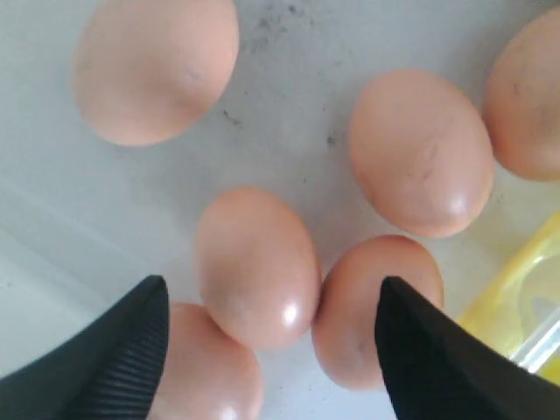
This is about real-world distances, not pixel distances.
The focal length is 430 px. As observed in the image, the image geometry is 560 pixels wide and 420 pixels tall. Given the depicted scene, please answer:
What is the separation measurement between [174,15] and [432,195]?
91 mm

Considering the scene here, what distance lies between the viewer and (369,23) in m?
0.160

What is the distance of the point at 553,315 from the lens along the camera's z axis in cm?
15.8

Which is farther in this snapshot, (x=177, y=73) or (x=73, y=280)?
(x=73, y=280)

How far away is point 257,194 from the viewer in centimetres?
14.3

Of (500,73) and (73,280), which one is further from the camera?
(73,280)

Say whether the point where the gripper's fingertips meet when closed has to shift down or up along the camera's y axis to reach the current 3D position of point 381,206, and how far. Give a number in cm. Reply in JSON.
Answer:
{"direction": "up", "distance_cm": 2.7}

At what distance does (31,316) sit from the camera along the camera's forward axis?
0.176 meters

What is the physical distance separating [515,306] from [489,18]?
106 mm

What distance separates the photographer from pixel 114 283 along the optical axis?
0.571 feet

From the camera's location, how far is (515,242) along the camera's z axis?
0.175m

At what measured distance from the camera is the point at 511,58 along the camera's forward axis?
0.137 m

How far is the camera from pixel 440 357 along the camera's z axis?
0.080m

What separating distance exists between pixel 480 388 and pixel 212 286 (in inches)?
3.38

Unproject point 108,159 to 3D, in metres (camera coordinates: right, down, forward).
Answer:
(-0.065, -0.012, 0.166)

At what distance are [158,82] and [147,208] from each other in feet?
0.196

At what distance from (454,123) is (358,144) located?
0.028 metres

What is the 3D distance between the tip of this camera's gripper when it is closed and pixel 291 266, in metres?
0.016

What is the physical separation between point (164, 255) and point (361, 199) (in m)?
0.082

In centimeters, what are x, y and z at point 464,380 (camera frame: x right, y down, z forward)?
(3.0, 3.1, 7.1)

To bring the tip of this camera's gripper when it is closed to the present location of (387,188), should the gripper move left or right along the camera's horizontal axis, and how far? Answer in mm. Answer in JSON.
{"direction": "right", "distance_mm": 34}

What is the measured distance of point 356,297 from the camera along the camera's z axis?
13.6 cm

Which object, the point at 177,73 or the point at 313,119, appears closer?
the point at 177,73

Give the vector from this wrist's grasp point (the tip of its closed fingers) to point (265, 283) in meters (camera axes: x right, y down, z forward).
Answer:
(-0.003, -0.004, 0.011)

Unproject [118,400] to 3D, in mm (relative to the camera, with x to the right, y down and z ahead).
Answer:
(-30, 39, 81)
